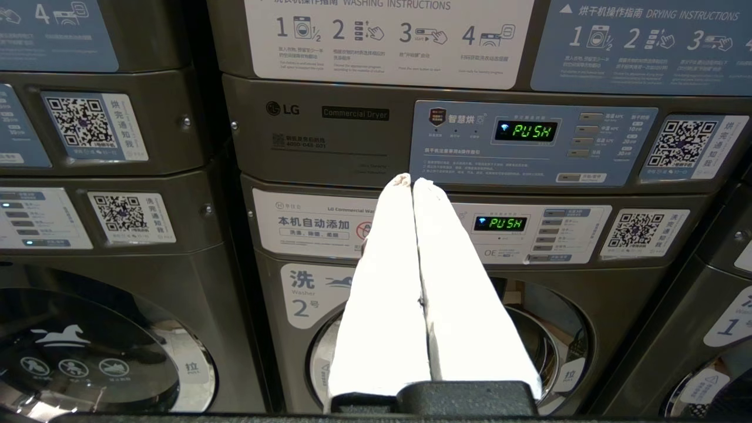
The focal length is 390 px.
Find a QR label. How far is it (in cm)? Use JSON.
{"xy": [131, 212], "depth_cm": 53.3}
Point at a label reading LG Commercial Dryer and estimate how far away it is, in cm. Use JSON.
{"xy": [435, 43], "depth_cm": 39.6}
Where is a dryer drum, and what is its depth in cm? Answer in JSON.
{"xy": [97, 350], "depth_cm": 72.0}
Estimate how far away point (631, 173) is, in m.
0.49
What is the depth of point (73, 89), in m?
0.44
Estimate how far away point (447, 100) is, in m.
0.43
